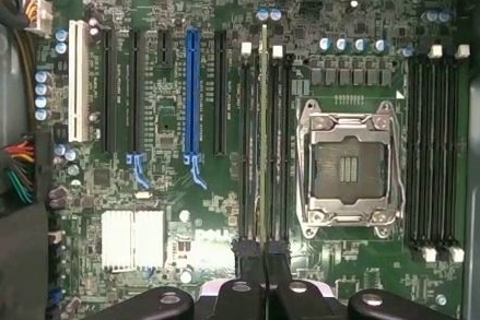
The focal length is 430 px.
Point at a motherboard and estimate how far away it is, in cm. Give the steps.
Pixel: (220, 109)
Edges: (55, 145), (466, 137)
Apparent size = sqrt((466 - 55)**2 + (145 - 137)**2) = 411 px
True size ~ 30.6 cm
Depth = focal length * true size / apparent size = 430 * 30.6 / 411 = 32.0 cm
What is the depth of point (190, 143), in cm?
31.5
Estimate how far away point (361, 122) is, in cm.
31.9
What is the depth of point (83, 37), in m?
0.306
